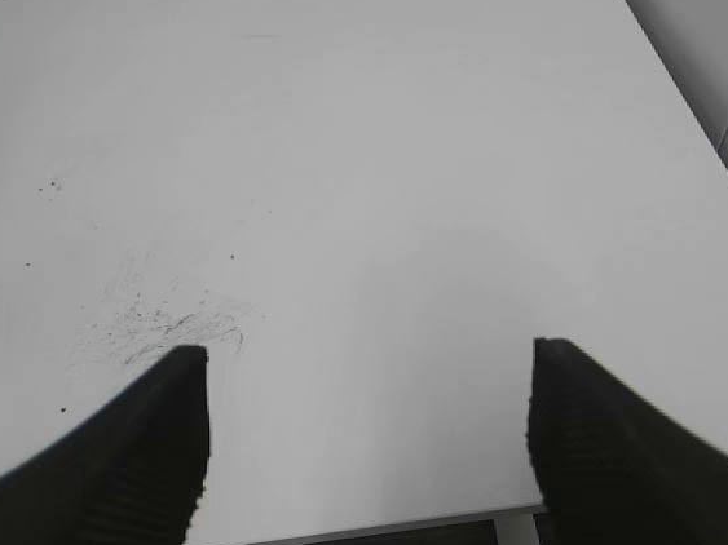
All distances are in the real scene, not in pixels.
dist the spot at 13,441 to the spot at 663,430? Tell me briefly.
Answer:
Straight line: 394 mm.
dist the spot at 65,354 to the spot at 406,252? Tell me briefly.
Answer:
Straight line: 229 mm.
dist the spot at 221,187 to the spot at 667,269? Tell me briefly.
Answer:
Straight line: 316 mm.
